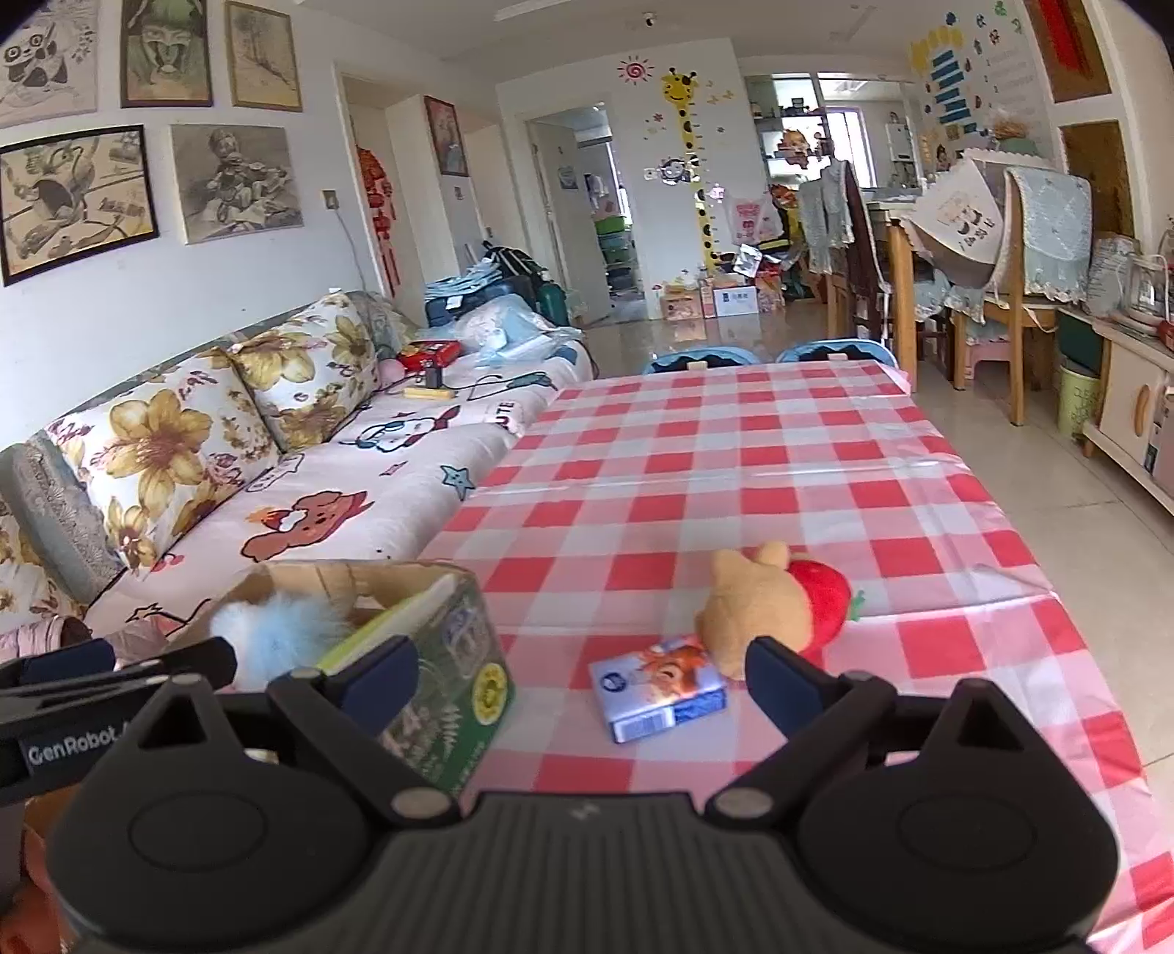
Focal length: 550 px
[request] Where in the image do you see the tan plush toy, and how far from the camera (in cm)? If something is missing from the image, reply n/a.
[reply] (764, 613), 28.1 cm
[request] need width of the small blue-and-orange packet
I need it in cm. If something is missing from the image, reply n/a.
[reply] approximately 7.0 cm
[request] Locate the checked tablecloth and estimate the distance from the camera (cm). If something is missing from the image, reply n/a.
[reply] (734, 477), 56.1 cm
